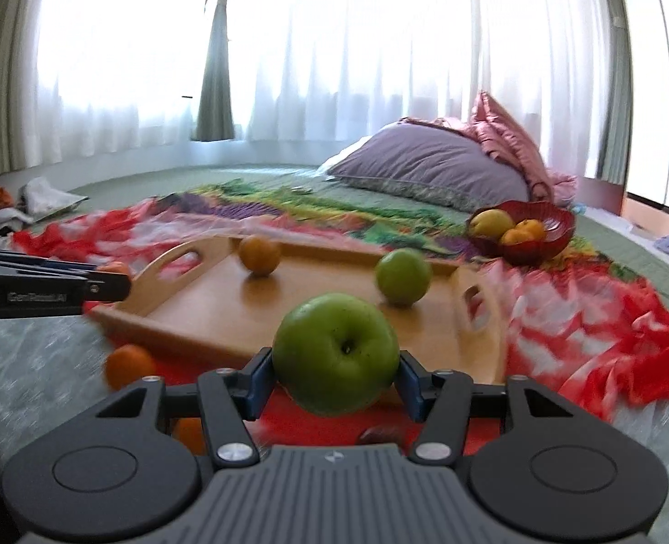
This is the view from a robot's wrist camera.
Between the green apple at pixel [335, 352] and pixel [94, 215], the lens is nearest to the green apple at pixel [335, 352].
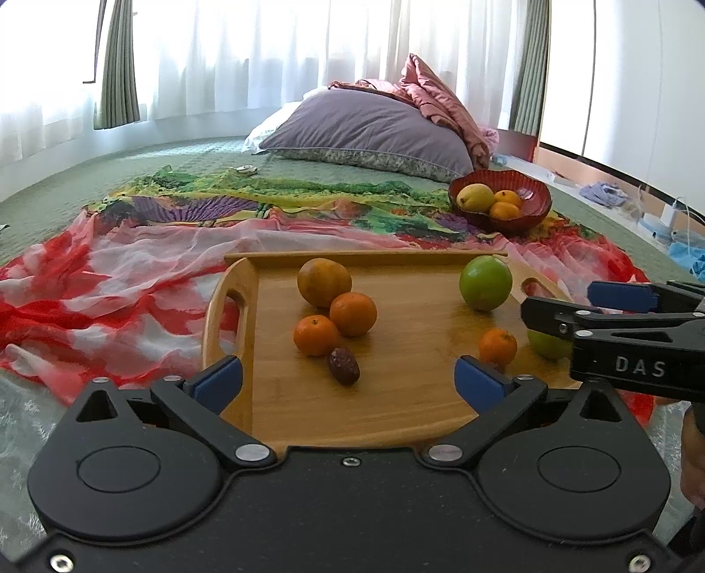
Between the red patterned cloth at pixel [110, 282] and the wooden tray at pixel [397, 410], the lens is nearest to the wooden tray.
